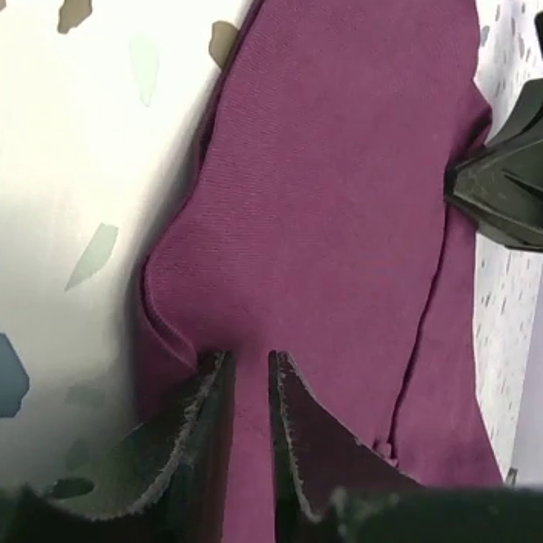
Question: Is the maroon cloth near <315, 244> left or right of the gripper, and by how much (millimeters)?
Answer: right by 18 millimeters

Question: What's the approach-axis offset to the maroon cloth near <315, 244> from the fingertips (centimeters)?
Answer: approximately 4.0 centimeters

